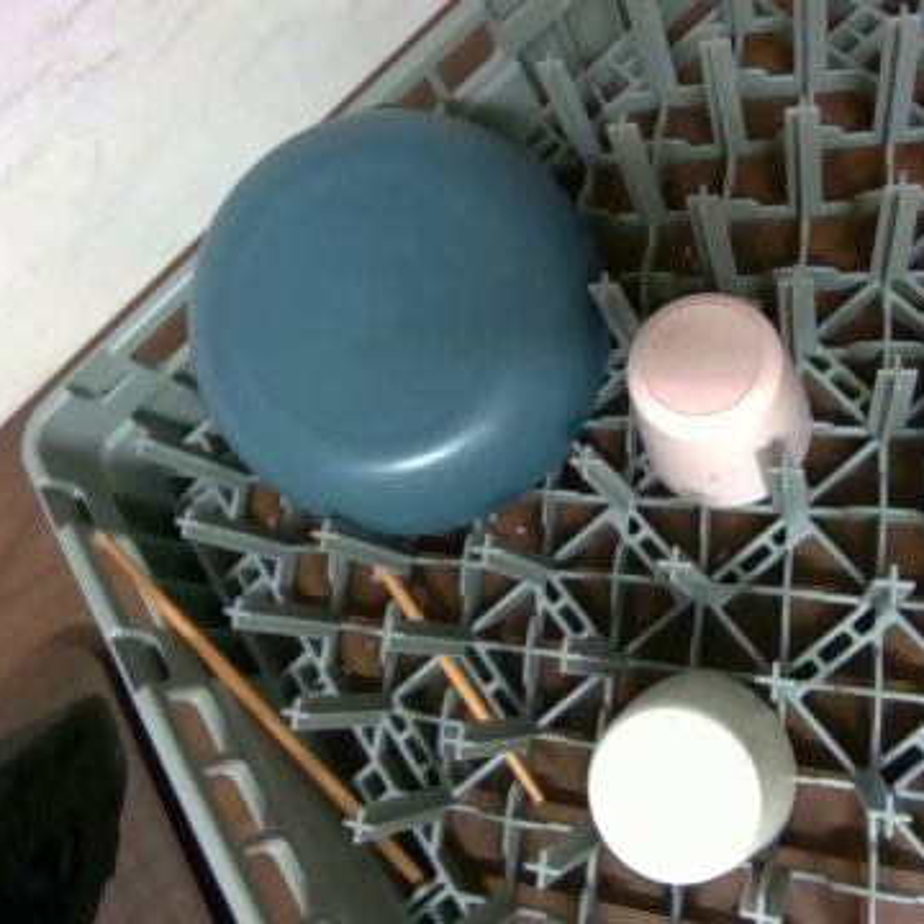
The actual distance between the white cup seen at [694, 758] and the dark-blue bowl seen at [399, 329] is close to 8.0 inches.
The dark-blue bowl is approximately 6.9 inches in width.
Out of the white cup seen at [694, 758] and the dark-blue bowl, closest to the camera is the white cup.
